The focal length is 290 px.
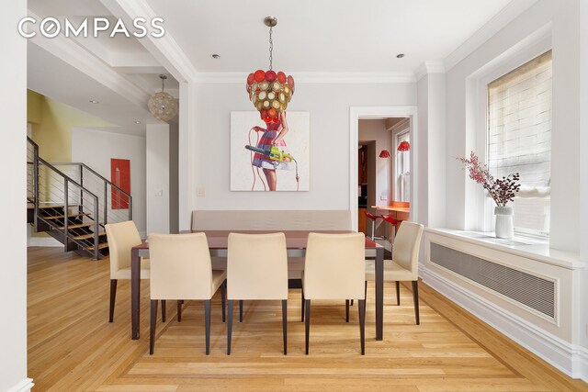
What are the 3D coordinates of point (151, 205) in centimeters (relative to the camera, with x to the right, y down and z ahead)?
(-288, 19, 593)

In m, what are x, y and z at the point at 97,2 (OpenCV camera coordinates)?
(-1.73, -1.71, 2.60)

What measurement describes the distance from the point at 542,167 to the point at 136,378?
3454 millimetres

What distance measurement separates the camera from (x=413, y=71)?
392cm

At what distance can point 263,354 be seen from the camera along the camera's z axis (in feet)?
6.91

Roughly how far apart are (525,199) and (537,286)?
0.96m

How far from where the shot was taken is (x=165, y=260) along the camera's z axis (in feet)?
6.83

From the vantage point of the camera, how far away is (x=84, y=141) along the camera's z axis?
657 cm

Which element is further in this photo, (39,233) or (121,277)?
(39,233)

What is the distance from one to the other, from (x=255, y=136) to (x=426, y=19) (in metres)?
2.28

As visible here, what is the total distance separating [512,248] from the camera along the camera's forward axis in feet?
7.45

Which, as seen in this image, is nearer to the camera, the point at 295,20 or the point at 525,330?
the point at 525,330

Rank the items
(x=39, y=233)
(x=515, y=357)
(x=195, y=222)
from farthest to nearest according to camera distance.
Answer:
(x=39, y=233) → (x=195, y=222) → (x=515, y=357)

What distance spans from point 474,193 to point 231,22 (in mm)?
3118

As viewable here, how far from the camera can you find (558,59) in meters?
2.09

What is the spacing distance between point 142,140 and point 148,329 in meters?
5.72

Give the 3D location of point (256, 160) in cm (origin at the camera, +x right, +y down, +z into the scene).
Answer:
(-50, -48, 394)

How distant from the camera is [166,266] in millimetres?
2090

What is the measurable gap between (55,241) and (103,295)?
421cm

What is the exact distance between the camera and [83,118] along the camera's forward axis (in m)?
6.55

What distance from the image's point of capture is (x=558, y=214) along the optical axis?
6.93 feet

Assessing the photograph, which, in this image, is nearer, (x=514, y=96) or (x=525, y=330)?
(x=525, y=330)

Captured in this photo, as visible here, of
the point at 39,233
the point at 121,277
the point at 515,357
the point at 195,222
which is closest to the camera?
the point at 515,357
